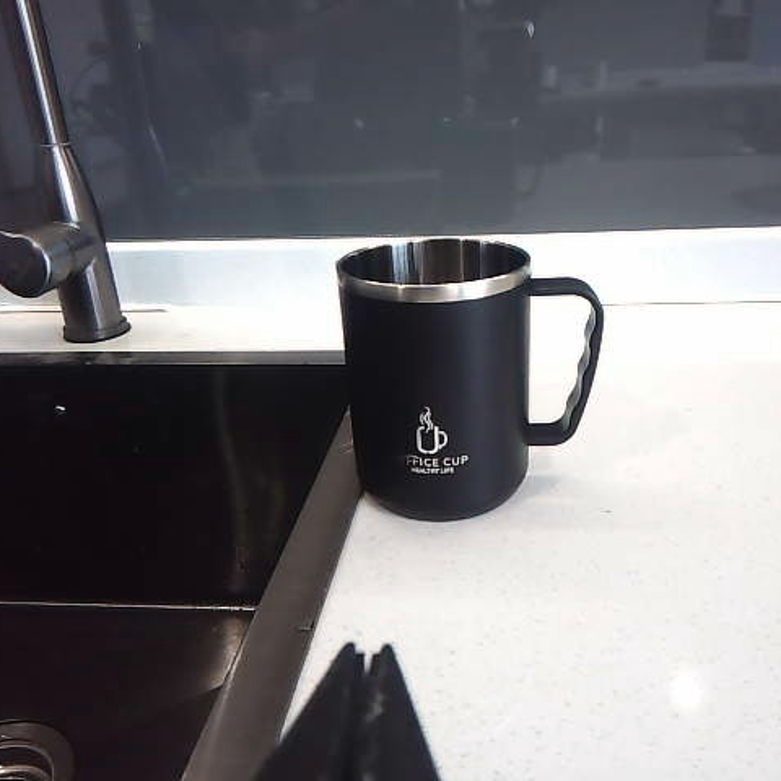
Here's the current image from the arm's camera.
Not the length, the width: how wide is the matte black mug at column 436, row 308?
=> 11.0 cm
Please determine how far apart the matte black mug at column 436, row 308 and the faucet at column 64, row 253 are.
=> 35.0 cm
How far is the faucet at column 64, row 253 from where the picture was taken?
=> 51.3 cm
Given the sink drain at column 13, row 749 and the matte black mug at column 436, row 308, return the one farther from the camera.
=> the sink drain
